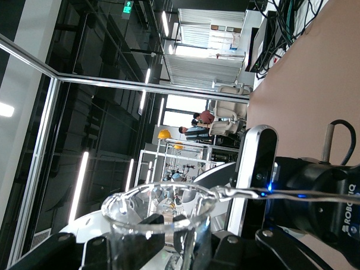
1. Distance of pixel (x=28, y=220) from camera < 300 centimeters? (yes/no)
Yes
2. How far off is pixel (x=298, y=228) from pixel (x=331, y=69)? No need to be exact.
Roughly 43 centimeters
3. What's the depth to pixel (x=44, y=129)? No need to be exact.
Roughly 132 centimeters
